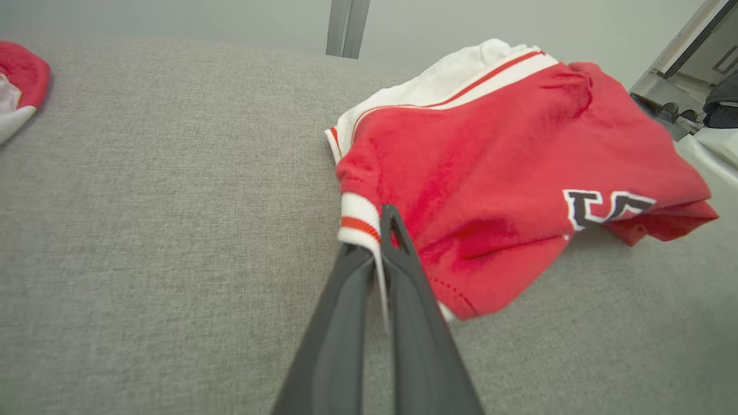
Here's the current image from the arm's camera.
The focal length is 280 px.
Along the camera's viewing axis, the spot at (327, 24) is 58 cm out.
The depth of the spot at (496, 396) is 13 cm.
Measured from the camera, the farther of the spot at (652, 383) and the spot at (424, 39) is the spot at (424, 39).
